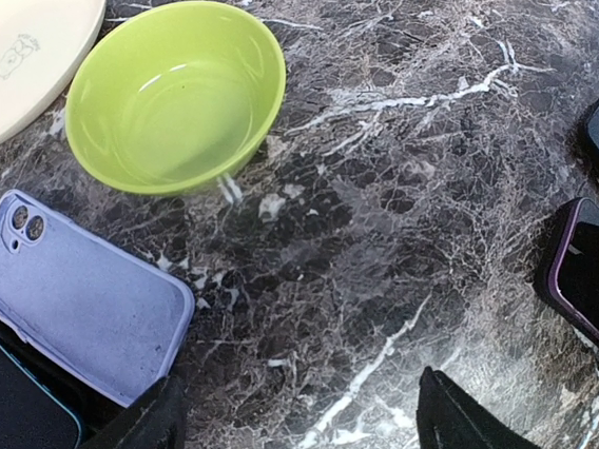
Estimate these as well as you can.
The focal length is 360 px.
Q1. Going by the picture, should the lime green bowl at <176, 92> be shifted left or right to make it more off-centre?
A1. Left.

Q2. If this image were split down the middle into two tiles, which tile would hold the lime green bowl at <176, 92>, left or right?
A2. Left.

